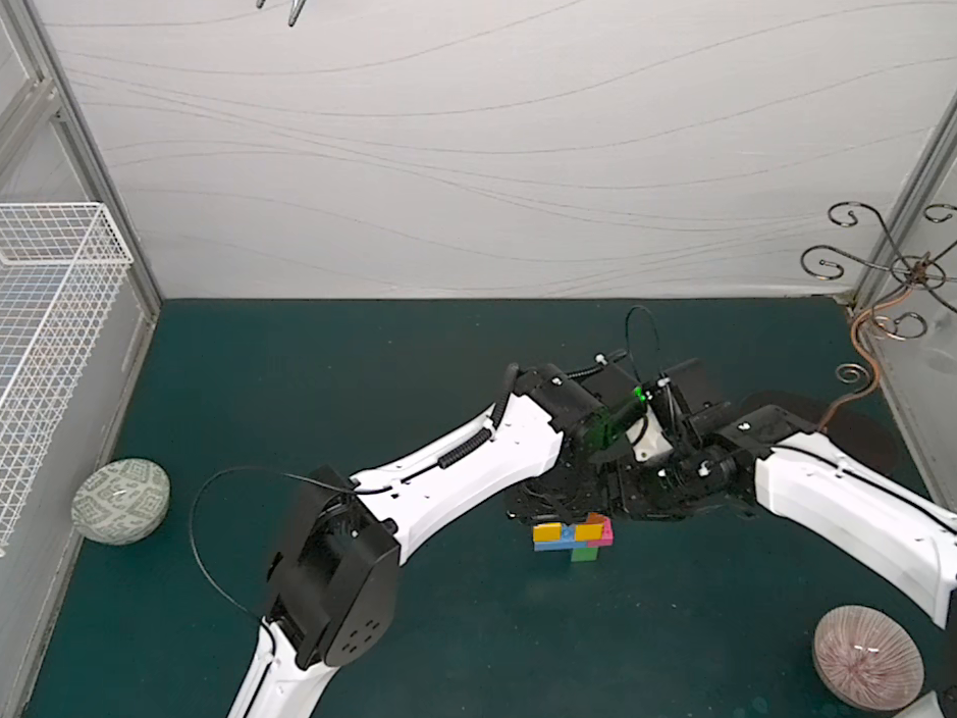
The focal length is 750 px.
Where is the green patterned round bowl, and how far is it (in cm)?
(116, 502), 97.8 cm
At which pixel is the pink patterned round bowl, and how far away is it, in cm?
(858, 649), 84.7 cm
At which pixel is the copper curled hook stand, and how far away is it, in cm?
(907, 276), 82.4 cm
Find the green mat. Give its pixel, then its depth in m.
(758, 644), 0.865 m
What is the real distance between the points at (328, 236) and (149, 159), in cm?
27.4
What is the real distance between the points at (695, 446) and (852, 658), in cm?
39.7
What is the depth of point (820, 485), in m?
0.569
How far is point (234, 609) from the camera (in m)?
0.546
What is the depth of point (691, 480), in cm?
66.5
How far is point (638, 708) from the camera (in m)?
0.834
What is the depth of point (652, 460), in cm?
78.7
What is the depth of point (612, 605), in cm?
91.0
